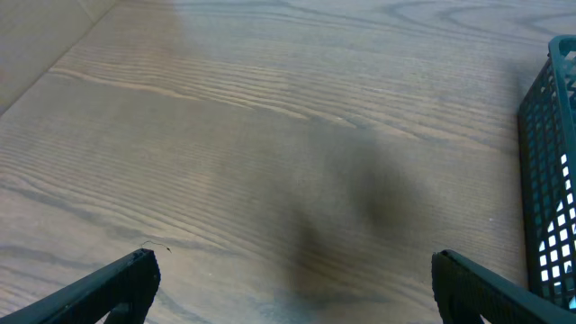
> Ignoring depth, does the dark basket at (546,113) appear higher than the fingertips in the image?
yes
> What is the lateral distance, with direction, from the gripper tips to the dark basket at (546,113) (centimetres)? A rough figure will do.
25 cm to the right
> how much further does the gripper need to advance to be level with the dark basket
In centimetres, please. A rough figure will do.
20 cm
